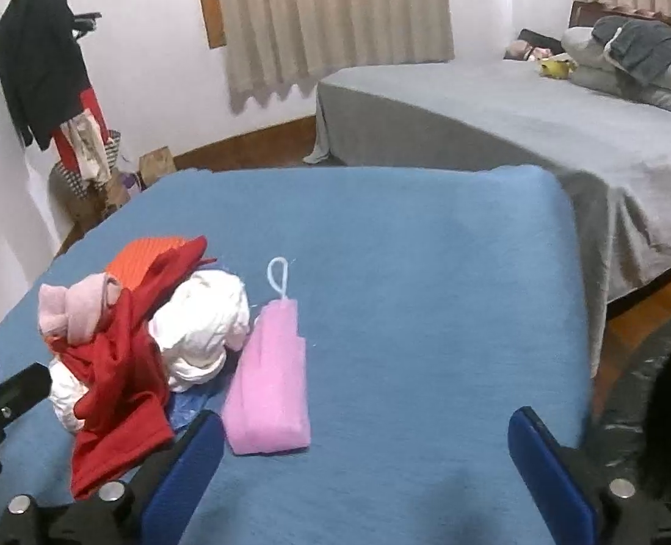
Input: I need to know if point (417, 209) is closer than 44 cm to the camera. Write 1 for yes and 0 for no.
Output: 1
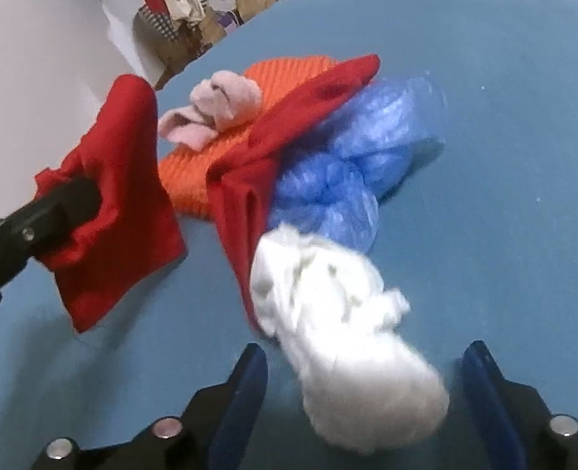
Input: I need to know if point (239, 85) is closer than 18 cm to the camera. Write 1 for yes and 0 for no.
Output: 0
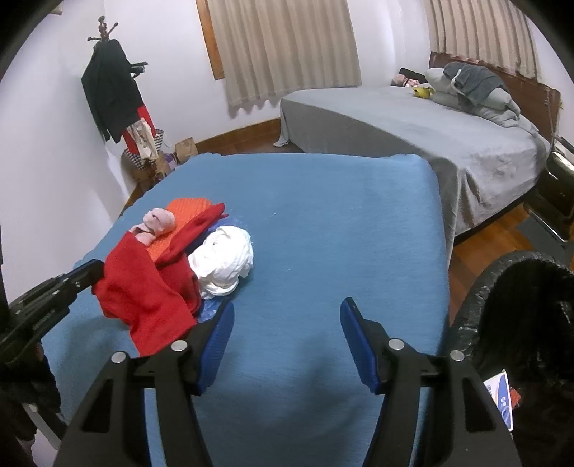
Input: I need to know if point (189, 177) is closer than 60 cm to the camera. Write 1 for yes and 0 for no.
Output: 1
